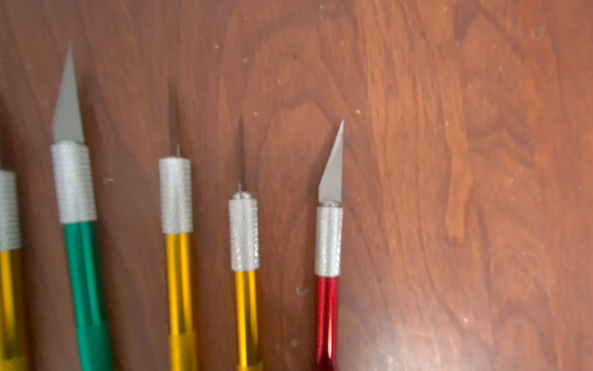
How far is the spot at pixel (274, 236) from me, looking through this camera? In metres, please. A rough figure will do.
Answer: 0.10
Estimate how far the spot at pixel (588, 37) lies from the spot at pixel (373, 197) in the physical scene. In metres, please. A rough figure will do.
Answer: 0.10
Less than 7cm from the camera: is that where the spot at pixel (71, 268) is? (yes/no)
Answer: No
